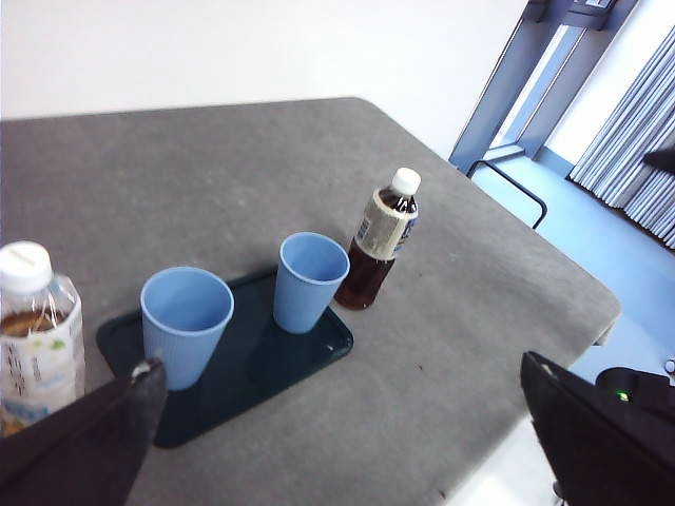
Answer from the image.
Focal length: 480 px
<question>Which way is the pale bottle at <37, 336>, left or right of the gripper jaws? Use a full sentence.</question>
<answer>Horizontally, the pale bottle at <37, 336> is offset from the gripper to the left.</answer>
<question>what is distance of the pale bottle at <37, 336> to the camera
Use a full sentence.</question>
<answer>The pale bottle at <37, 336> has a depth from the camera of 0.316m.</answer>
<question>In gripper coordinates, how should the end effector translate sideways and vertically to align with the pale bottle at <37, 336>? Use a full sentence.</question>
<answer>In the tool frame, pointing the fingers straight at the pale bottle at <37, 336> calls for a shift of 0.204m to the left and 0.091m down.</answer>
